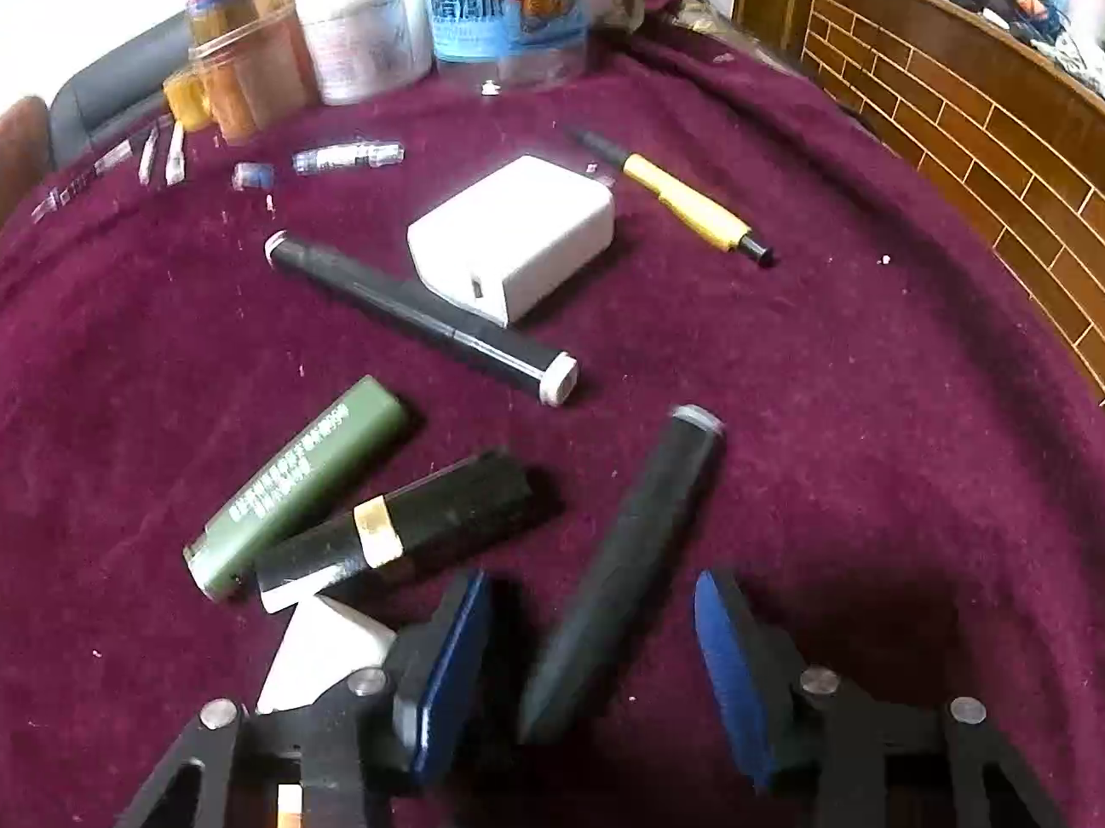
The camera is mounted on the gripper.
Give your best guess for how wide the black marker located at (627,568) is.
A. 1.5 centimetres
B. 3.3 centimetres

A

How far is the black marker located at (627,568) from me, looking through this camera?
A. 2.6 centimetres
B. 5.6 centimetres
C. 12.1 centimetres

C

